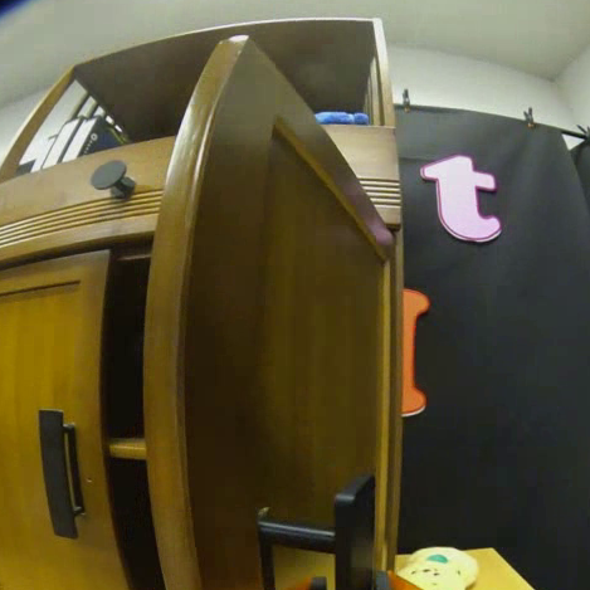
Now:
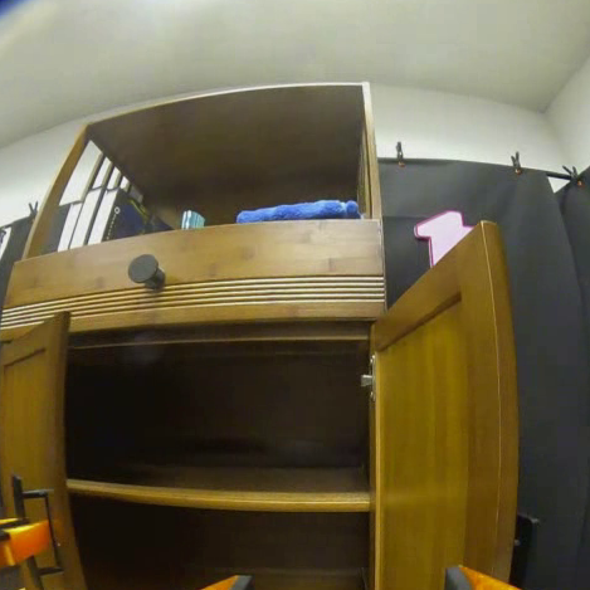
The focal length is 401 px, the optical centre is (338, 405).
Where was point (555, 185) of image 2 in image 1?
[569, 142]
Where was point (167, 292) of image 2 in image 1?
[135, 201]
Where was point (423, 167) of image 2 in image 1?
[431, 115]
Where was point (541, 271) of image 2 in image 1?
[554, 223]
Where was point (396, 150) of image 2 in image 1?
[404, 97]
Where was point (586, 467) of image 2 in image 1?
out of view
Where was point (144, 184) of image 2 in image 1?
[125, 121]
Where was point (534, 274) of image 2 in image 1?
[546, 227]
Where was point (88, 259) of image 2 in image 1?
[52, 176]
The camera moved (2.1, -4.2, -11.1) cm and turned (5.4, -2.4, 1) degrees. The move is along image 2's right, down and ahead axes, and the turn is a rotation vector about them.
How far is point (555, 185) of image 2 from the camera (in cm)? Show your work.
Same point in image 1: (569, 142)
Lens distortion: too large to triangulate
Depth ≈ 109.5 cm
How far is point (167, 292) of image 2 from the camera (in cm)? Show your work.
Same point in image 1: (135, 201)
Lens distortion: too large to triangulate
Depth ≈ 47.5 cm
